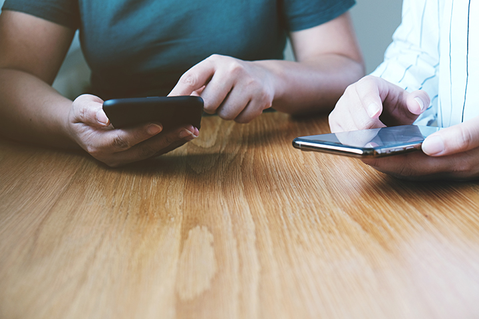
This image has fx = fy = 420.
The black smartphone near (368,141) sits 39.4 centimetres from the camera.
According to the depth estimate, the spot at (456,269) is 31.5 centimetres from the camera.
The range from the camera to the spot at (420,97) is 47.8 centimetres.
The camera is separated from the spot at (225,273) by 32.1 centimetres.
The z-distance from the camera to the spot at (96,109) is 47.3 centimetres.
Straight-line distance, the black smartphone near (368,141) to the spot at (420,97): 12.9 centimetres.
